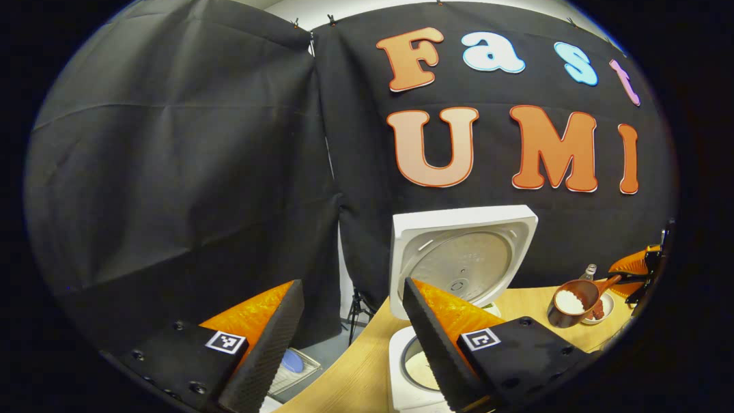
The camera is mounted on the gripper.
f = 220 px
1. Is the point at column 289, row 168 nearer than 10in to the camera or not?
Nope.
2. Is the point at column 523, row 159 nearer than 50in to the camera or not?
Yep.
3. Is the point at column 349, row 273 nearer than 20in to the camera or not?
Nope.
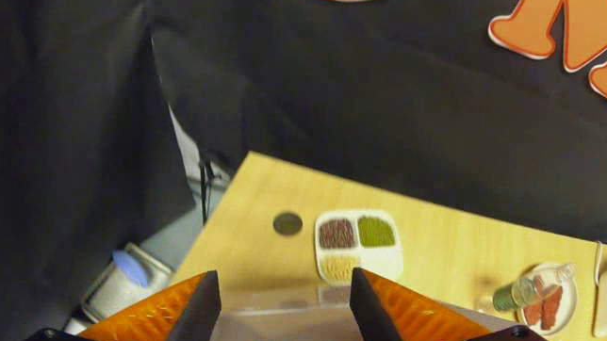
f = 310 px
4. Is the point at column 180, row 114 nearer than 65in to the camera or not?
Yep.
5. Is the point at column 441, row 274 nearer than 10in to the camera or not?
Nope.
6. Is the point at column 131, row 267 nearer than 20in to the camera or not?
Nope.
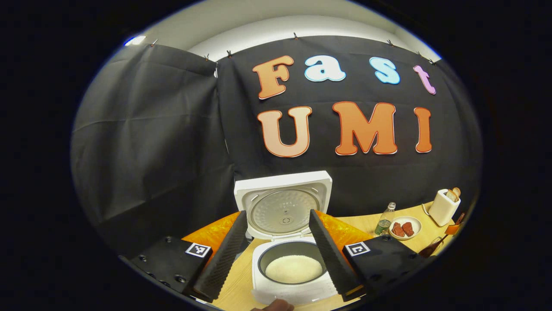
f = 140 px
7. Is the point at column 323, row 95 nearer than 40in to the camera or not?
Yep.
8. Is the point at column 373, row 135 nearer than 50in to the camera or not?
Yep.
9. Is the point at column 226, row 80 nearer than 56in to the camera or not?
Yep.
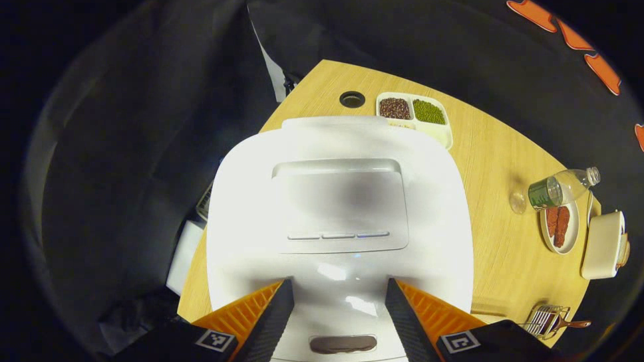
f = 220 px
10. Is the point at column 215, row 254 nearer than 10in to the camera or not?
Yep.
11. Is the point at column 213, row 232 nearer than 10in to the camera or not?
Yep.
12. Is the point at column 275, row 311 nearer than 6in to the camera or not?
Yep.
